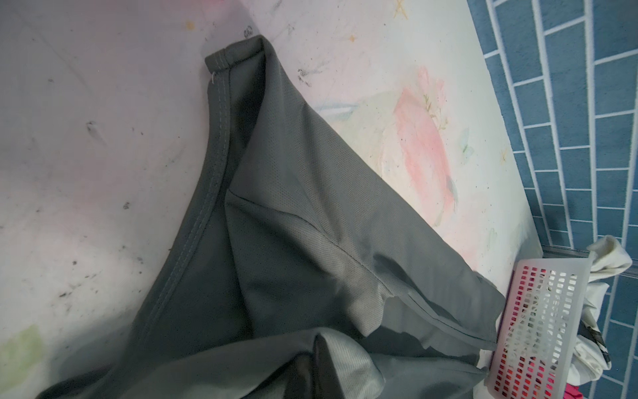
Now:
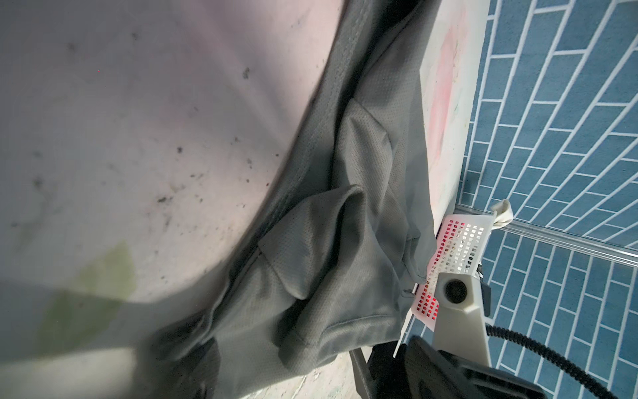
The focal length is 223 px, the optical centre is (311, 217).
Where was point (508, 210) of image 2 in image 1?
[618, 251]
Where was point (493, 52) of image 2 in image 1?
[513, 80]
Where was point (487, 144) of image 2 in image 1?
[556, 171]
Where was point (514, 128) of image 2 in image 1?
[585, 148]
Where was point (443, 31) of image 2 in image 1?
[391, 99]
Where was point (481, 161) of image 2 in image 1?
[557, 192]
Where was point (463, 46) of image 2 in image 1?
[441, 96]
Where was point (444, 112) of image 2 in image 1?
[438, 159]
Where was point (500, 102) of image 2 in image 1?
[549, 125]
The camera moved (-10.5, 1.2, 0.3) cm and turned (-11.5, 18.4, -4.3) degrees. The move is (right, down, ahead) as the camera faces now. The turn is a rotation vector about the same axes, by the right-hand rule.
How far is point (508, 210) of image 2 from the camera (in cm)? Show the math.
Same point in image 1: (618, 251)
Lens distortion: small
Without the rotation = (618, 251) rotated by (11.5, -18.4, 4.3) degrees = (467, 217)
Disparity in x = 467 − 508 = -41 px
Pixels from centre = 467 − 311 = 156 px
Depth = (focal length × move right − pixels from centre × move ahead) ÷ disparity = (223 × (-10.5) − 156 × 0.3) ÷ (-41) = (-2341.5 − 46.8) ÷ (-41) = -2388.3 ÷ (-41) = 58.3 cm
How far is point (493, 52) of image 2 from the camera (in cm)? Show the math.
Same point in image 1: (513, 80)
Lens distortion: small, but non-square pixels can throw off triangulation
Depth by eye ≈ 39.9 cm
